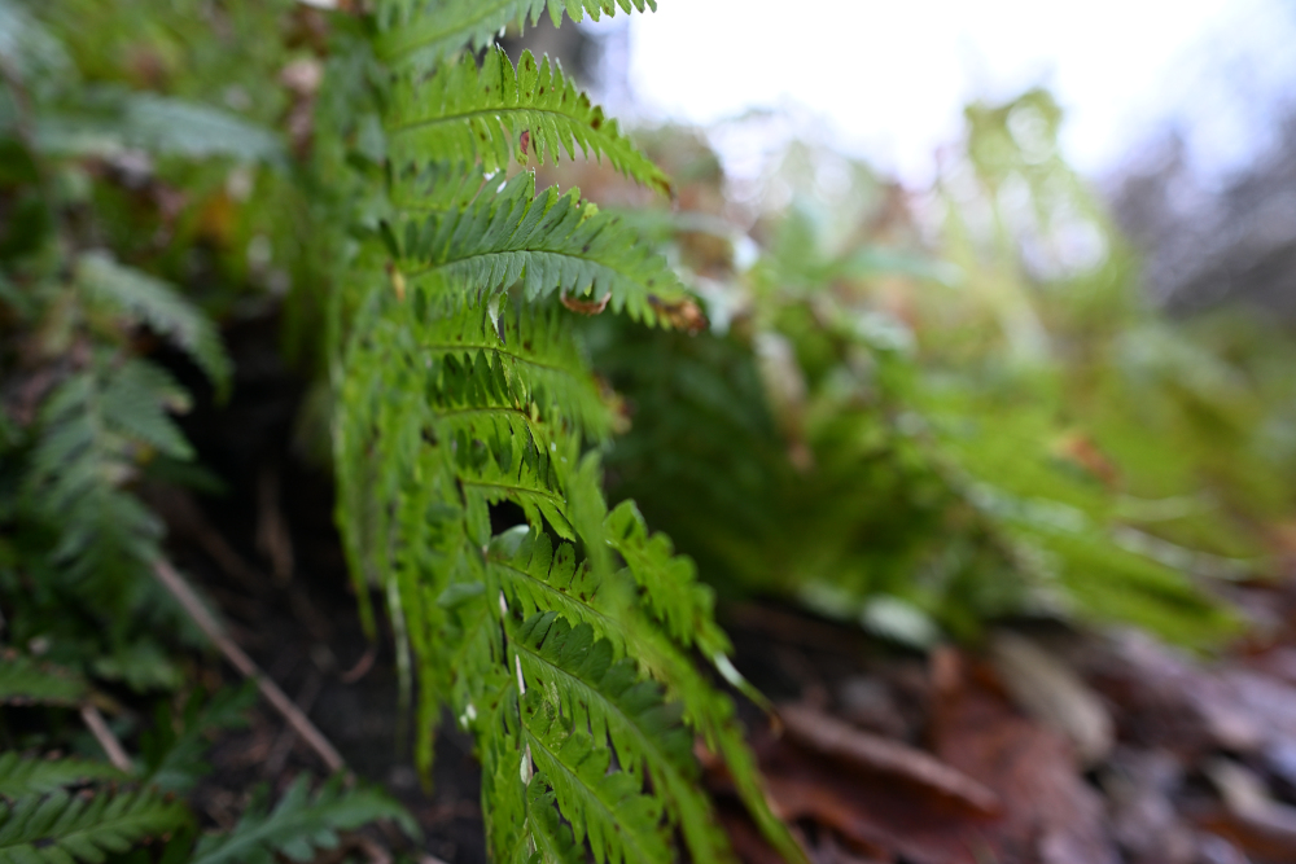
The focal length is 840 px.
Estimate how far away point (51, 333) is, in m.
0.267
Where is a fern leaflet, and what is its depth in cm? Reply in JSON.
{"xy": [539, 249], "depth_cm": 16.4}
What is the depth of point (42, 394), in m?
0.259
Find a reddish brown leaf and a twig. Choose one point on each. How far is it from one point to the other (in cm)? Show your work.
Reddish brown leaf: at (883, 757), depth ≈ 31.2 cm
Twig: at (246, 663), depth ≈ 25.8 cm
Offset across the image ≈ 21.6 cm
Depth offset = 31.2 - 25.8 = 5.4 cm
Straight-line distance = √(offset across the image² + depth offset²) = √(21.6² + 5.4²) = 22.3 cm
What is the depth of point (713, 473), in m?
0.346
